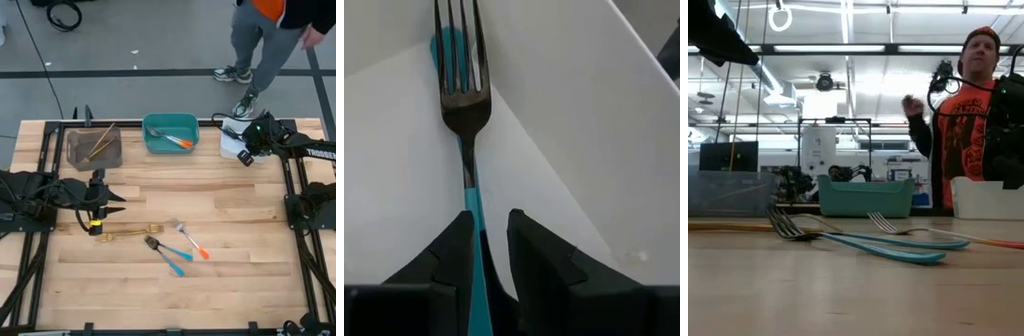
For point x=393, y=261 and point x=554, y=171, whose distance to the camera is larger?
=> point x=554, y=171
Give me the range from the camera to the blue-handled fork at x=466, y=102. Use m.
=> ~0.142 m
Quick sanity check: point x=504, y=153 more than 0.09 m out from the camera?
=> yes
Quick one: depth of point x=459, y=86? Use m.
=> ~0.144 m
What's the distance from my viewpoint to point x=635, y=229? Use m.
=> ~0.151 m
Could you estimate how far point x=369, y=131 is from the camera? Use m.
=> ~0.143 m
